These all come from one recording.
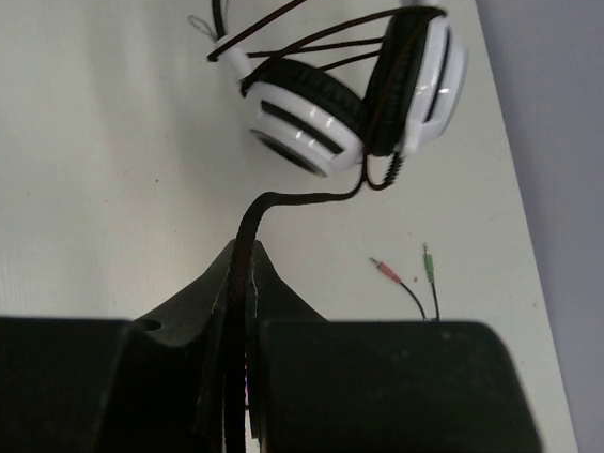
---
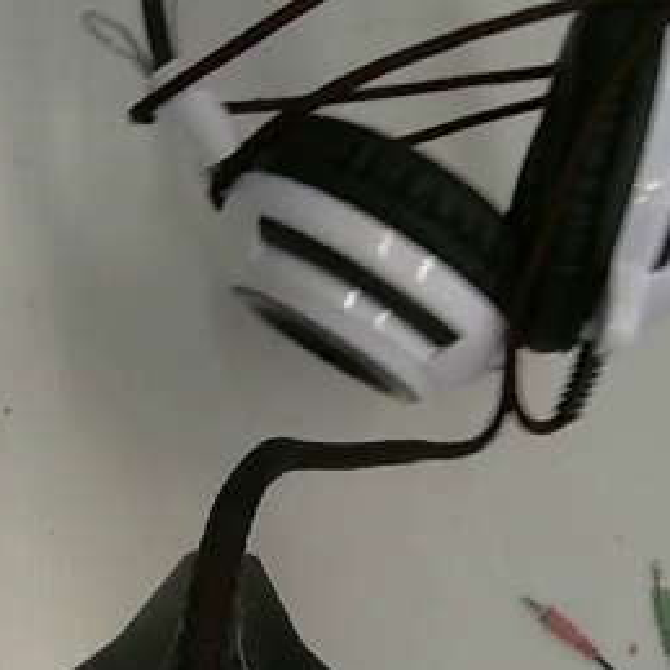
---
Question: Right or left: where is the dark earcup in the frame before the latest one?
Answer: Right.

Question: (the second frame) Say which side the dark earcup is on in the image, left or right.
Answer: Right.

